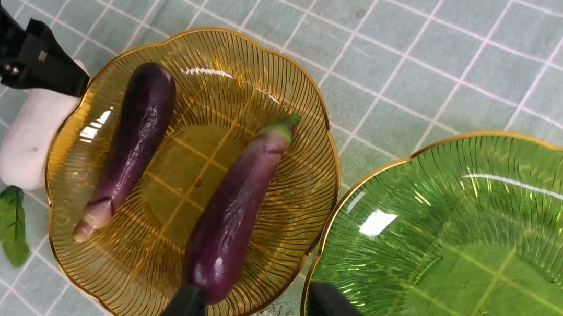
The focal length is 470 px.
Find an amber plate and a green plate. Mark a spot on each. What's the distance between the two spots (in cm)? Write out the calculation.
Amber plate: pixel (243, 86), depth ≈ 40.7 cm
Green plate: pixel (441, 254), depth ≈ 34.9 cm
Difference in the image plane ≈ 19.9 cm
Depth difference = 40.7 − 34.9 = 5.8 cm
Total distance = √(difference in the image plane² + depth difference²) = √(19.9² + 5.8²) = 20.7 cm
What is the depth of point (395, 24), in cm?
40.1
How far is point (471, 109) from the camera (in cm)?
36.9
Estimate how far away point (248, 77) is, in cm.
40.1
